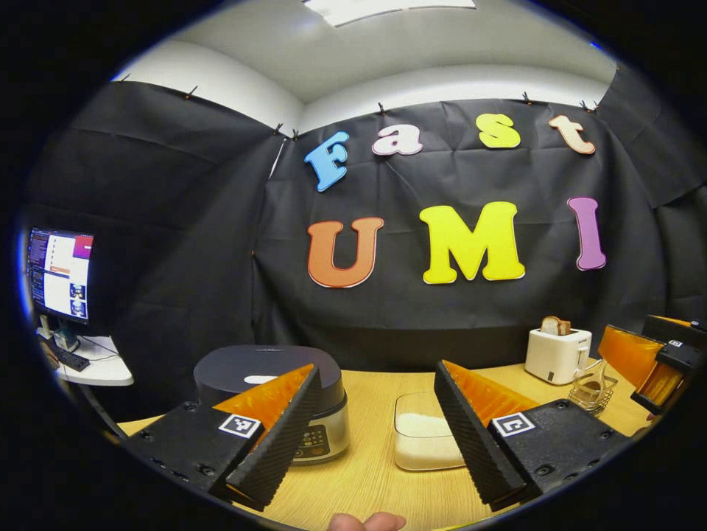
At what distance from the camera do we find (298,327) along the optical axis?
2.979 ft

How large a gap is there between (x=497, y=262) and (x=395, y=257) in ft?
1.15

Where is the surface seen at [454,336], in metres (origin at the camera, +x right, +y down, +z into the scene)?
(0.320, 0.262, 0.668)

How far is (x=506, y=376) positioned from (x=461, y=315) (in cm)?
27.6

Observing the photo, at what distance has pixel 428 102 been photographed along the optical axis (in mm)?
891

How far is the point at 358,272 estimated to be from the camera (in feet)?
2.80

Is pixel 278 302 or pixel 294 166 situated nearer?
pixel 278 302

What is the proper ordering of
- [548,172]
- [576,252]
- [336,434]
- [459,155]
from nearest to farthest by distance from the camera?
[336,434] < [576,252] < [548,172] < [459,155]

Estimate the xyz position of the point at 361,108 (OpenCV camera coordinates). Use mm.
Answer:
(17, -1475, 1523)

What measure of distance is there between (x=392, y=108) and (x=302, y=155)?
564 mm

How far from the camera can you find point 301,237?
1005mm

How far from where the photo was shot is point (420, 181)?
2.654 ft

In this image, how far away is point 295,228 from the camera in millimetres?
1026

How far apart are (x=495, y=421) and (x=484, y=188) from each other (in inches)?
33.14

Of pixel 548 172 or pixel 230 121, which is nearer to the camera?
pixel 548 172

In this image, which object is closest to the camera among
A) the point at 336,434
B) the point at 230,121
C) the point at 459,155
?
the point at 336,434

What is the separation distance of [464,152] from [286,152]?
975 mm

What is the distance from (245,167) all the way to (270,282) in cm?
68.3

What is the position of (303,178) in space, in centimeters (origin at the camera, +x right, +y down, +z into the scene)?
(-26.5, -50.3, 110.4)

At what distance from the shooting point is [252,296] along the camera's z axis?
1.02 m

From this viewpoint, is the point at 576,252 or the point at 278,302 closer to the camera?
the point at 576,252

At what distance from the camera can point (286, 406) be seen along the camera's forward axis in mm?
94

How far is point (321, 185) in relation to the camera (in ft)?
3.42
